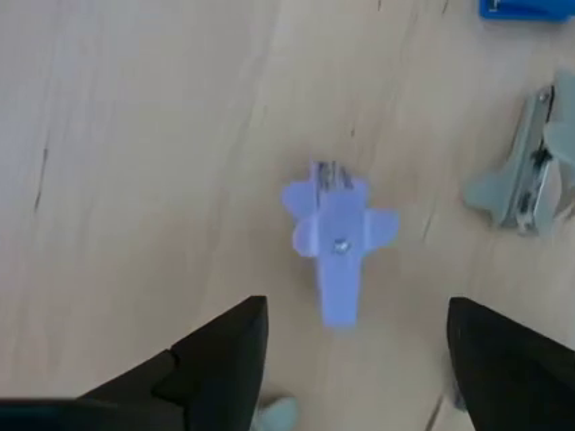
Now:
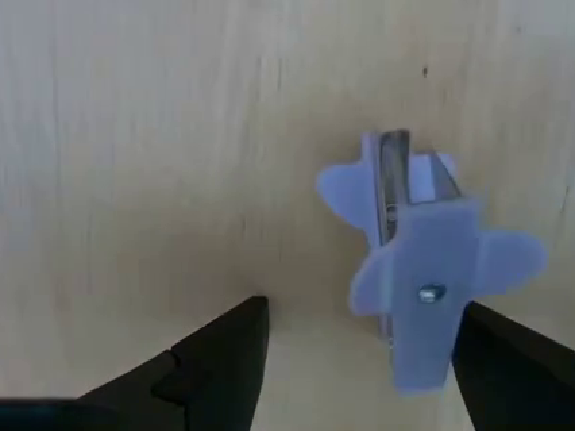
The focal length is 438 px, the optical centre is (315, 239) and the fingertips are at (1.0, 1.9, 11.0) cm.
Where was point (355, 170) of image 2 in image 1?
[306, 185]
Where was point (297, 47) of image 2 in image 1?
[277, 103]
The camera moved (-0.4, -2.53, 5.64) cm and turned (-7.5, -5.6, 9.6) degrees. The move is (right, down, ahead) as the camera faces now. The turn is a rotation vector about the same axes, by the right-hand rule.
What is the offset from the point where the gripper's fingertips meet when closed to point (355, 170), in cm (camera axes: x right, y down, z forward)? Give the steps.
Match in image 1: (306, 185)
Lens distortion: small
Corrected for the turn = (306, 185) rotated by (7.5, 5.6, -9.6) degrees = (335, 124)
Shift in y = 124 − 170 = -46 px
Pixels from centre = 124 − 239 = -115 px
Depth = (focal length × move down − pixels from centre × move ahead) ÷ shift = (438 × (-2.53) − (-115) × 5.64) ÷ (-46) = (-1108.14 − (-648.6)) ÷ (-46) = -459.54 ÷ (-46) = 10.0 cm
Right of the camera = (x − centre x) × depth ÷ focal length = (355 − 315) × 10.0 ÷ 438 = 0.9 cm
Down from the camera = (y − centre y) × depth ÷ focal length = (170 − 239) × 10.0 ÷ 438 = -1.6 cm
Offset = (right, down, depth) − fingertips = (0.9, -1.6, 10.0) − (1.0, 1.9, 11.0) = (-0.1, -3.5, -1.0) cm
Between the fingers? no
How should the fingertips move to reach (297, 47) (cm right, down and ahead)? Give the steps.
Match in image 1: (277, 103)
Lens distortion: small
Corrected for the turn = (277, 103) rotated by (7.5, 5.6, -9.6) degrees = (291, 44)
Shift in x = 291 − 297 = -6 px, too small to triangulate
Estimated depth ≈ 9.7 cm
Right of the camera = (x − centre x) × depth ÷ focal length = (297 − 315) × 9.7 ÷ 438 = -0.4 cm
Down from the camera = (y − centre y) × depth ÷ focal length = (47 − 239) × 9.7 ÷ 438 = -4.3 cm
Offset = (right, down, depth) − fingertips = (-0.4, -4.3, 9.7) − (1.0, 1.9, 11.0) = (-1.4, -6.2, -1.3) cm
Between the fingers? no
